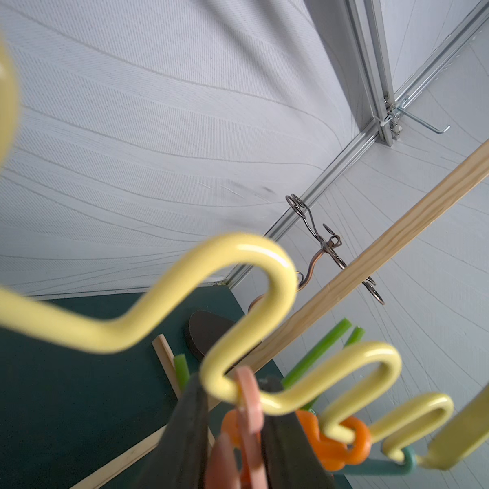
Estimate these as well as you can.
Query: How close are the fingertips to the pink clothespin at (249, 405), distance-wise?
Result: Approximately 0.9 in.
